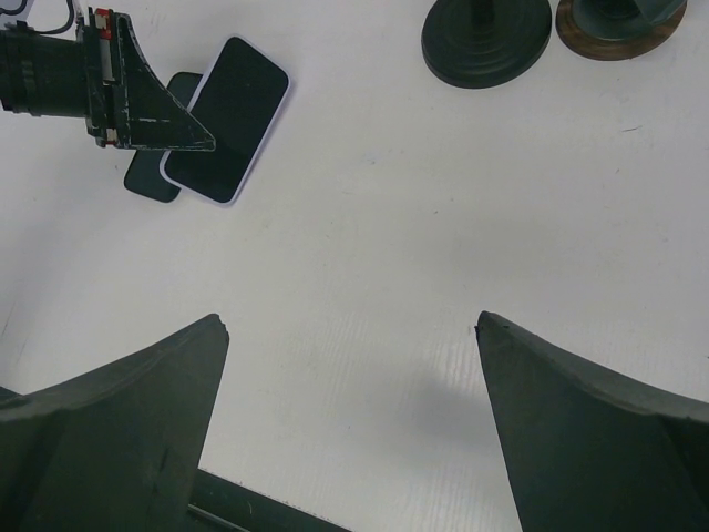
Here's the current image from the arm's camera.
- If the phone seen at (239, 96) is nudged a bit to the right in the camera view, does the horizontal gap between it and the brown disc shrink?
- Yes
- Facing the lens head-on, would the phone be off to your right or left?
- Right
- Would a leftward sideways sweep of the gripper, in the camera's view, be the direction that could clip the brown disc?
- No
